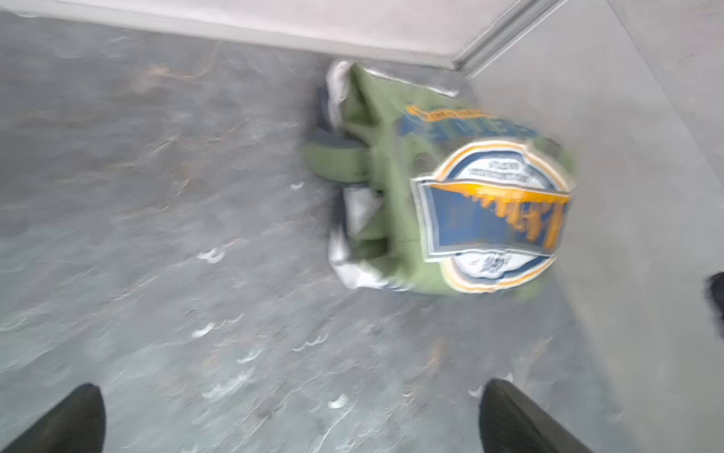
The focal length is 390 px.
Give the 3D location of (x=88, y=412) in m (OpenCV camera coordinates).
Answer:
(-0.062, 0.040, 0.081)

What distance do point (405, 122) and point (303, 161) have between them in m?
0.112

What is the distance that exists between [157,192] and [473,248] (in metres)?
0.254

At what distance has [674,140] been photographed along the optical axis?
51.8 cm

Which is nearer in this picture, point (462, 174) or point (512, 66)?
point (462, 174)

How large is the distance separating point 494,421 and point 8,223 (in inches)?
11.38

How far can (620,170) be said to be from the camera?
0.560 meters

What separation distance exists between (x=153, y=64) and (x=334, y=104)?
180 millimetres

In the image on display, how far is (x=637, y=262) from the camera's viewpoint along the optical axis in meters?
0.567

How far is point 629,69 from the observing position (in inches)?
20.92

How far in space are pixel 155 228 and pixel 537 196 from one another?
320mm

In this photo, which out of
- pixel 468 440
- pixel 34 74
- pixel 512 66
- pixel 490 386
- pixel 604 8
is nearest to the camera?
pixel 490 386

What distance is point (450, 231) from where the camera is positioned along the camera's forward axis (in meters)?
0.314

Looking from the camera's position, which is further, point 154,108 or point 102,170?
point 154,108

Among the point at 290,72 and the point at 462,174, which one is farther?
the point at 290,72

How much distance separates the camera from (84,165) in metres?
0.255

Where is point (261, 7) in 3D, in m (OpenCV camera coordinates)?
(-0.111, -0.228, 0.397)

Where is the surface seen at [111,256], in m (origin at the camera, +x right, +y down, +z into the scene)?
(-0.179, 0.020, 0.249)

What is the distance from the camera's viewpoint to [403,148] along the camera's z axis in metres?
0.316

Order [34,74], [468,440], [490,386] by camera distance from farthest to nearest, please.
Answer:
[468,440] → [34,74] → [490,386]

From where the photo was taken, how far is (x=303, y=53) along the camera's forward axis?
1.438 feet

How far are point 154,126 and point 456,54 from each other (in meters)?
0.513

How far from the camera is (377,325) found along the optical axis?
14.64 inches
